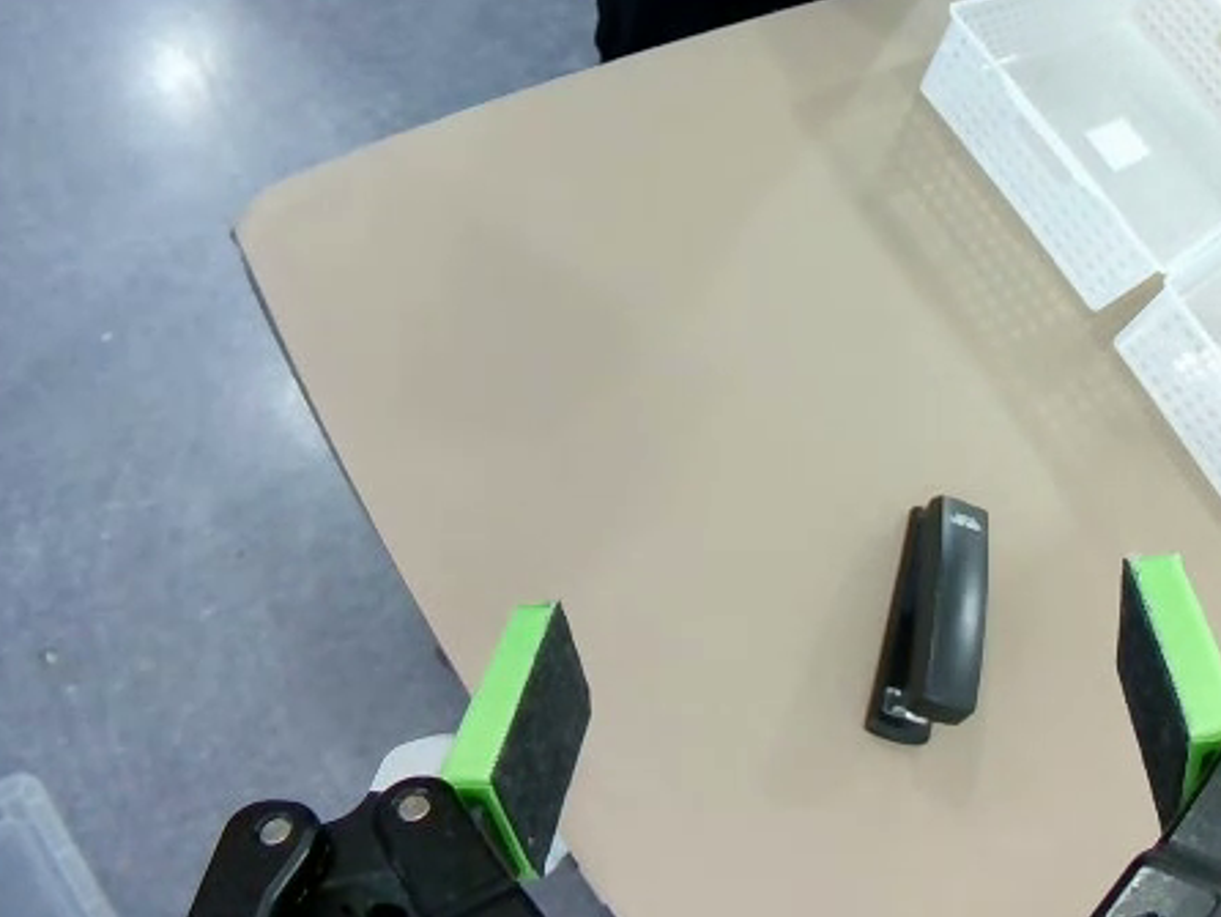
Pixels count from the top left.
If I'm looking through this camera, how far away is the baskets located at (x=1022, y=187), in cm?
61.4 cm
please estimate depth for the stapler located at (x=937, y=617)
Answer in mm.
434 mm
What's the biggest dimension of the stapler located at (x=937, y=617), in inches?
4.8 in
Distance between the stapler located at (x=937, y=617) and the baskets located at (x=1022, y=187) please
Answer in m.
0.299 m
